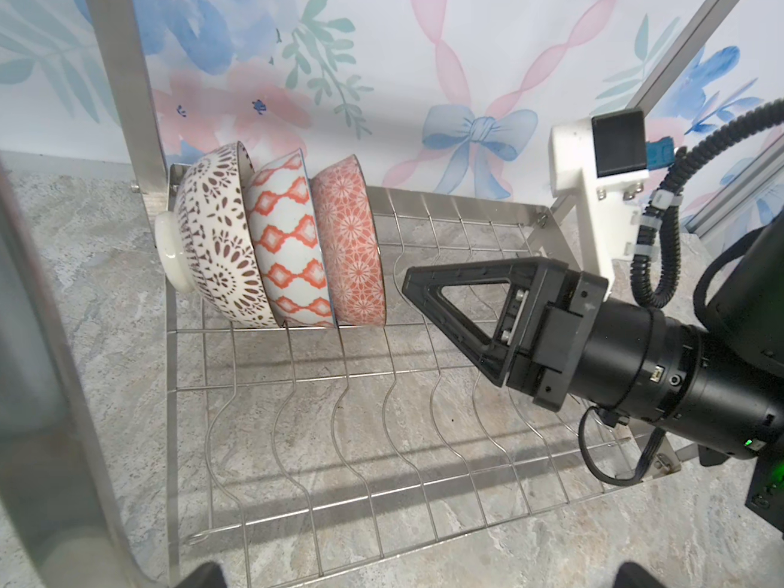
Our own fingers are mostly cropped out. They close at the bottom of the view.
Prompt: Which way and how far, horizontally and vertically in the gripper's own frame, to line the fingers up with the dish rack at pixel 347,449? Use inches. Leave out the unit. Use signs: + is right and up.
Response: (-2.3, -4.6)

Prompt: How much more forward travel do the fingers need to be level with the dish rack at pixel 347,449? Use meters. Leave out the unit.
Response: 0.190

